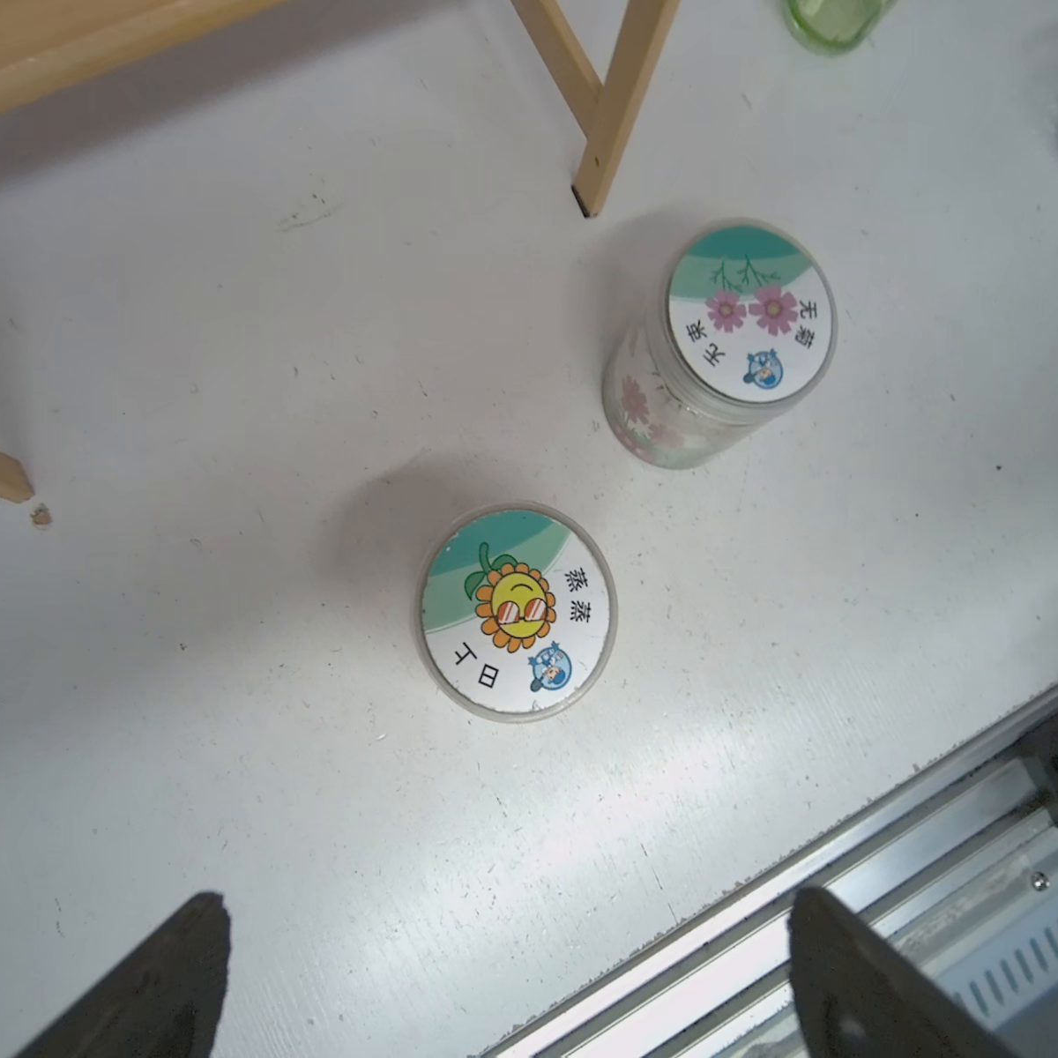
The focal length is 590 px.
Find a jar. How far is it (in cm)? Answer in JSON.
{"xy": [725, 354], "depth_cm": 25.1}
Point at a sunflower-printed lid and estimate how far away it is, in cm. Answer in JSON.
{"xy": [519, 597], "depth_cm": 23.9}
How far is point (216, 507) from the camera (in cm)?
30.0
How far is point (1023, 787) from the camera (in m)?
0.339
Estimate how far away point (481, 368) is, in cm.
32.4
